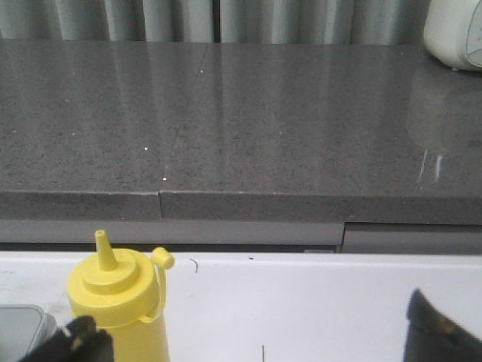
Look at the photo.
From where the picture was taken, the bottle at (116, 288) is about 30.7 centimetres away.
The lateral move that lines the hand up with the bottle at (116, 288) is 8.9 centimetres to the left.
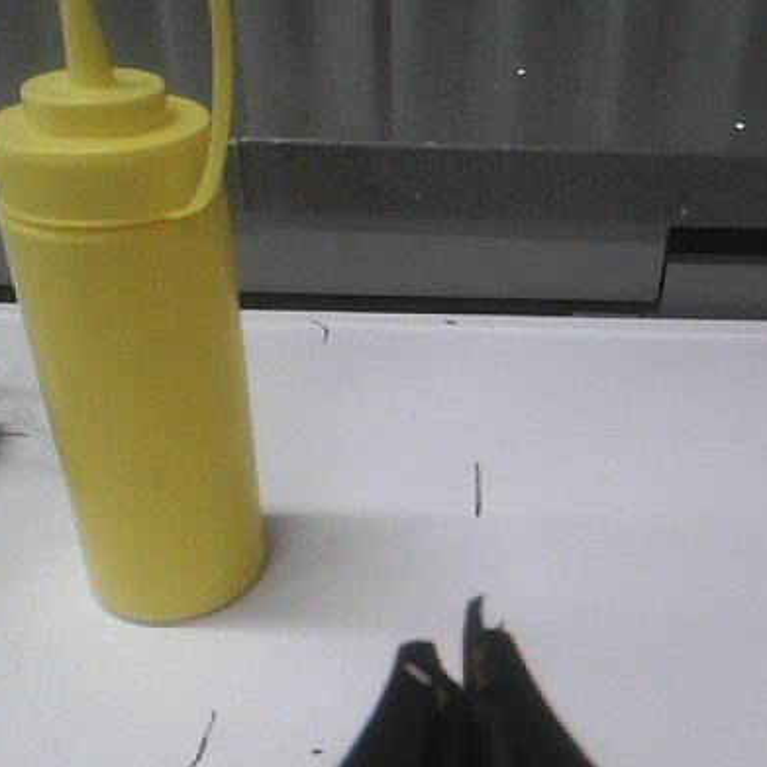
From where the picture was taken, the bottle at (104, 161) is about 24.3 centimetres away.
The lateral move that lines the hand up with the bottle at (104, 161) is 8.8 centimetres to the left.
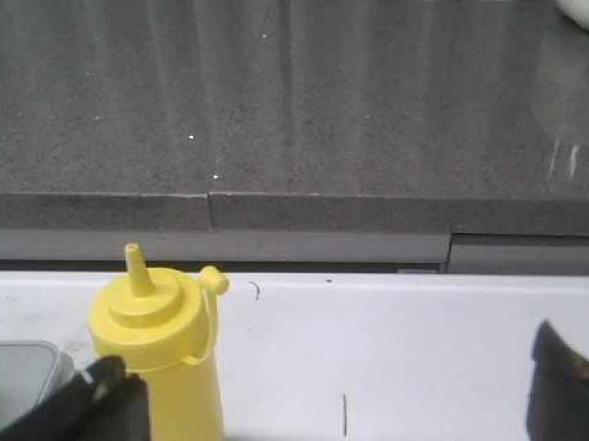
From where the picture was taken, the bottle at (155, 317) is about 30.7 centimetres away.
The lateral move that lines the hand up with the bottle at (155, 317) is 8.8 centimetres to the left.
